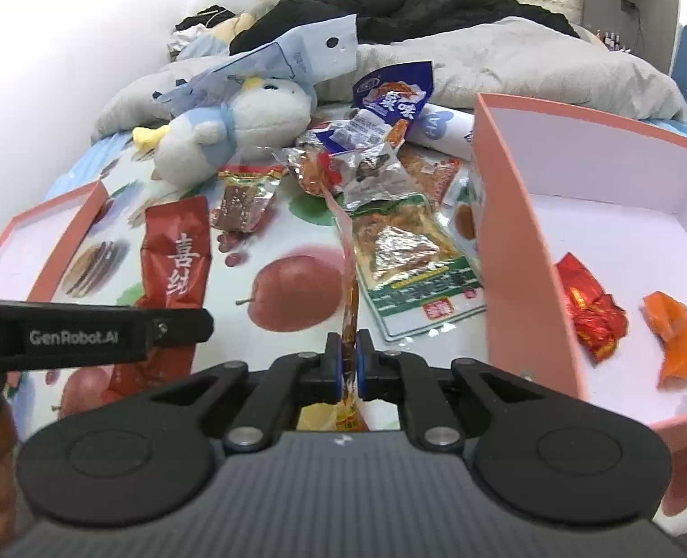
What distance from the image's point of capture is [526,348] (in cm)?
14.6

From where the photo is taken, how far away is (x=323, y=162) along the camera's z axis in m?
0.37

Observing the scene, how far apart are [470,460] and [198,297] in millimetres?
167

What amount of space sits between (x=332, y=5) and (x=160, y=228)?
72.1 centimetres

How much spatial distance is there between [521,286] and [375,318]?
0.12 m

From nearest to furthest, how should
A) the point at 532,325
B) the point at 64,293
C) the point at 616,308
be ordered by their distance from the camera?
the point at 532,325, the point at 616,308, the point at 64,293

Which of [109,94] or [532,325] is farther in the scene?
[109,94]

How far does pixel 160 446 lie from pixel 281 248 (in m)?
0.28

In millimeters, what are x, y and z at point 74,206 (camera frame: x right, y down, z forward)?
(-468, -118, 435)

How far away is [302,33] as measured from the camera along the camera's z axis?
0.34 meters

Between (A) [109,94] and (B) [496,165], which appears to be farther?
(A) [109,94]

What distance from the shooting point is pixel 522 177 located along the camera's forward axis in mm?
322

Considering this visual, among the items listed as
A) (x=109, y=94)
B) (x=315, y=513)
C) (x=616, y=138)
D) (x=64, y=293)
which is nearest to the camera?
(x=315, y=513)

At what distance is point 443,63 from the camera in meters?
0.48

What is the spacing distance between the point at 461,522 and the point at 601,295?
0.27 metres

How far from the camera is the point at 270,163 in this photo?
0.36 m

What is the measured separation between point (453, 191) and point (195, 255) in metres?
0.27

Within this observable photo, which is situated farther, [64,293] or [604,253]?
[64,293]

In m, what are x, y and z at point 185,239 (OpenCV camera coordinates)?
(-0.096, -0.023, 0.188)

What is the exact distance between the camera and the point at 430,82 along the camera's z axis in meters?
0.35

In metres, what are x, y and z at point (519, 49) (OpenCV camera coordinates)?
(0.350, -0.449, 0.481)

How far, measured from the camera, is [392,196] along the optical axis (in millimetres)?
325

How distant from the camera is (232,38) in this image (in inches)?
39.65
